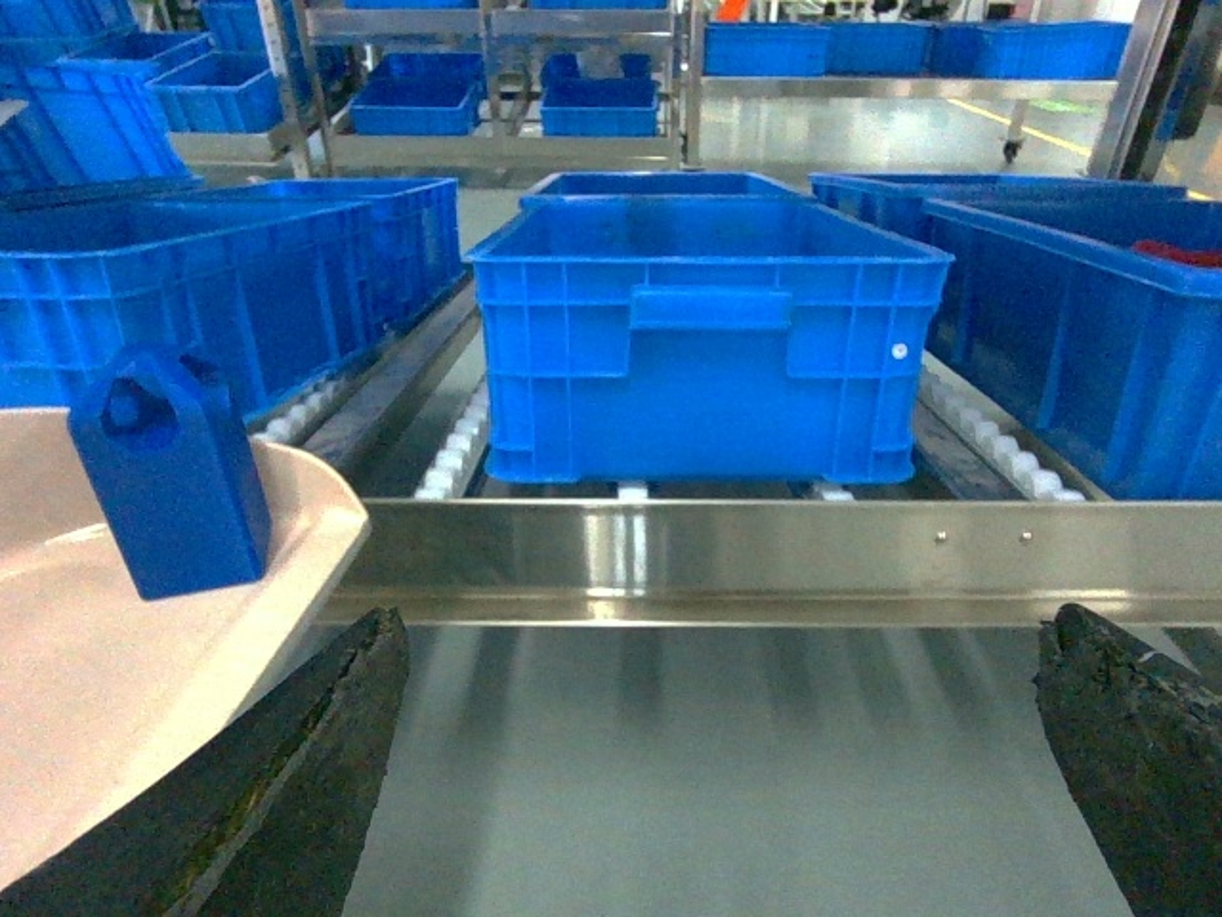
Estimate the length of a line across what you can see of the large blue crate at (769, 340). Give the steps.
Actual span ≈ 29.5 cm
Endpoints: (485, 340), (923, 340)
Apparent span = 923 - 485 = 438 px
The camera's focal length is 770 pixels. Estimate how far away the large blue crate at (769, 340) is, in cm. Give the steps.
Depth = focal length * actual span / apparent span = 770 * 29.5 / 438 = 51.9 cm
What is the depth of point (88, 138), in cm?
109.8
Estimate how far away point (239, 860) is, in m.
0.066
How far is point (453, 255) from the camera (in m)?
1.244
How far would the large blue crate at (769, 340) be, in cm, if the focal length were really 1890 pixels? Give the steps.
Depth = focal length * actual span / apparent span = 1890 * 29.5 / 438 = 127.3 cm
